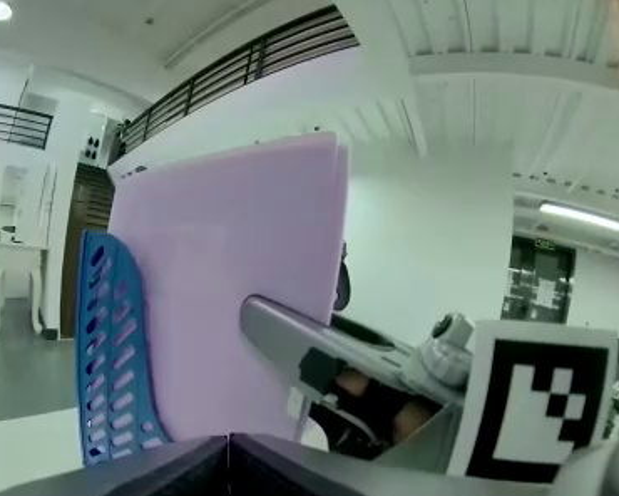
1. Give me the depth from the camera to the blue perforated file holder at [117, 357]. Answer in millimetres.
166 mm.
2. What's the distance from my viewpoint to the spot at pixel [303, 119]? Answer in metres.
2.917 m.
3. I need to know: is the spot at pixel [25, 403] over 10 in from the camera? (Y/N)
Y.
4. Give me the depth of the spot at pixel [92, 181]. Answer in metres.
3.737 m.
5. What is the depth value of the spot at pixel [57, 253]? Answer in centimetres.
130.6 cm.
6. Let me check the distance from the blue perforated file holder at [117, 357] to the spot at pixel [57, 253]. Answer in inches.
80.3 in.
